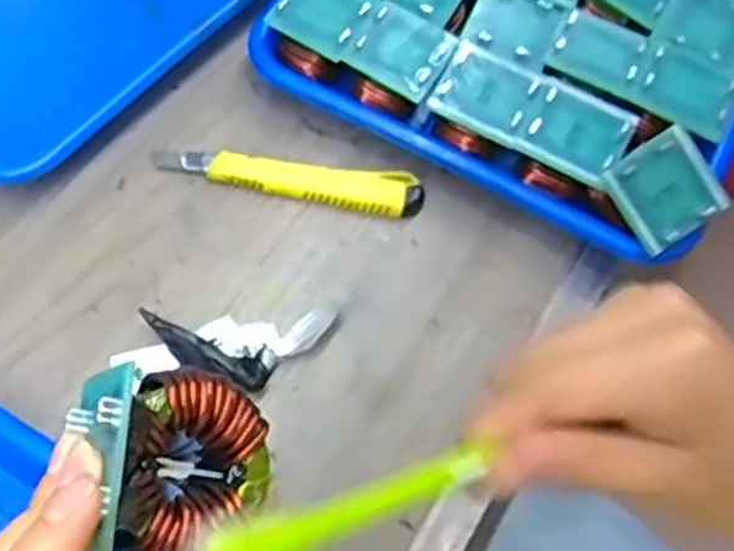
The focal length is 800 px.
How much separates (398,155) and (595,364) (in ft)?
0.741

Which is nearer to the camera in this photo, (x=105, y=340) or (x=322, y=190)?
(x=105, y=340)

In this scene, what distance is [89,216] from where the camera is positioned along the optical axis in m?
0.398

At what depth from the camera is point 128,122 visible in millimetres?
429

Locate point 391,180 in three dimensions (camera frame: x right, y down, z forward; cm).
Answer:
(1.1, -5.0, 42.4)

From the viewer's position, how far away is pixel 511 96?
1.341ft

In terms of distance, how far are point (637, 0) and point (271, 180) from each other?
0.729ft

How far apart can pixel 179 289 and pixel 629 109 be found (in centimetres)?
24.0

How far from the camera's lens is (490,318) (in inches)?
16.38

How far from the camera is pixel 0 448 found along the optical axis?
0.329 meters

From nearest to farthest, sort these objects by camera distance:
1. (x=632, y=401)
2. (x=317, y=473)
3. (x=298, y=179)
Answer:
(x=632, y=401), (x=317, y=473), (x=298, y=179)

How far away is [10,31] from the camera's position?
464mm

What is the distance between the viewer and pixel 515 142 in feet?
1.317

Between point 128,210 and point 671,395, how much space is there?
0.910ft

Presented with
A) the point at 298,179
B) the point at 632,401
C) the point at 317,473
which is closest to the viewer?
the point at 632,401

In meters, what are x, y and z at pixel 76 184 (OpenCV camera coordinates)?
(-0.155, -0.048, 0.405)

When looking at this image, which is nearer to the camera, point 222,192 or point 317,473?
point 317,473

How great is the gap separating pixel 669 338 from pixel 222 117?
281 mm

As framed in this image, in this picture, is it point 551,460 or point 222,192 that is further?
point 222,192

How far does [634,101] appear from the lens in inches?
16.51

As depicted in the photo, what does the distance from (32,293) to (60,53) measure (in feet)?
0.534

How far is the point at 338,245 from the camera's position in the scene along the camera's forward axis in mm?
413

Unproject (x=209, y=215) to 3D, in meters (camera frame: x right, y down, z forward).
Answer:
(-0.083, -0.031, 0.409)
